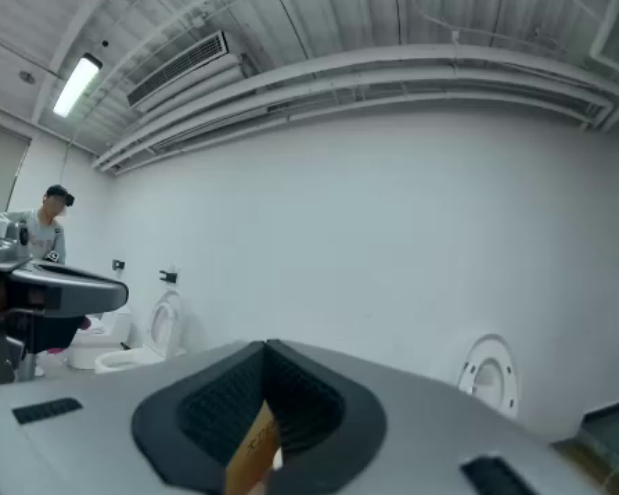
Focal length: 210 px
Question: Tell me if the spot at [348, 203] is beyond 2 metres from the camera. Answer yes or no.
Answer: No

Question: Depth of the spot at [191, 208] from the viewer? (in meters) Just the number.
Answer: 1.81

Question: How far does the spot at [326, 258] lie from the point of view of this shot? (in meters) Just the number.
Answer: 1.36

